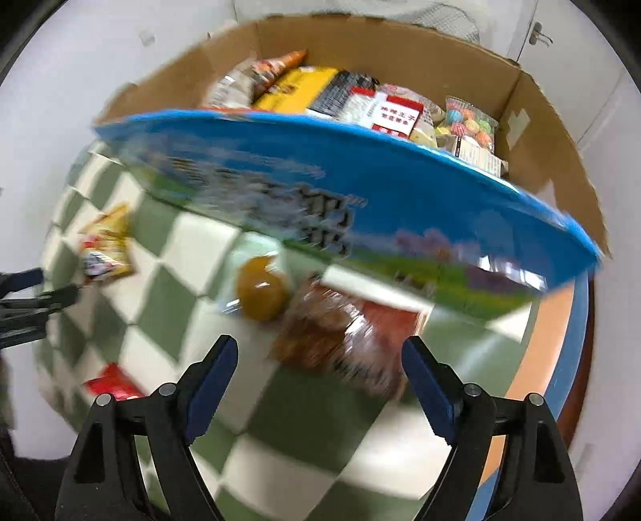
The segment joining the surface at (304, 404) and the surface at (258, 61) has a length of 13.3in.
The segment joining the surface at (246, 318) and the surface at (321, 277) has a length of 2.2in.
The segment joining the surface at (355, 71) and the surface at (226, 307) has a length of 12.0in.
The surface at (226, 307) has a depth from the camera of 6.3in.
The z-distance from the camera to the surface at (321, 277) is 6.3in.
